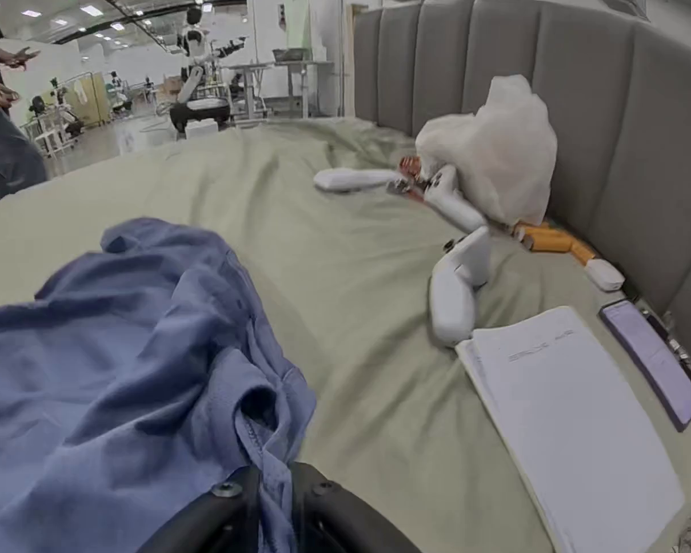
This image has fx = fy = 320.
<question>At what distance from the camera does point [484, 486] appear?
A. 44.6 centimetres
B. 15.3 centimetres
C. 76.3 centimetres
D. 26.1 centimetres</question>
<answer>B. 15.3 centimetres</answer>
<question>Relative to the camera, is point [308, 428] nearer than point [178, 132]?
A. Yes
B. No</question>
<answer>A. Yes</answer>
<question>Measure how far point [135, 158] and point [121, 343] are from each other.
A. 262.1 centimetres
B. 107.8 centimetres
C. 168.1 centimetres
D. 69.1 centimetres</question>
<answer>D. 69.1 centimetres</answer>
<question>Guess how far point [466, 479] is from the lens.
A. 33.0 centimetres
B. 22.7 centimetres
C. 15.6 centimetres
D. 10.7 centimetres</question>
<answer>C. 15.6 centimetres</answer>
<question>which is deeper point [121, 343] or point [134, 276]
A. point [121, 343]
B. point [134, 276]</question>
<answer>B. point [134, 276]</answer>
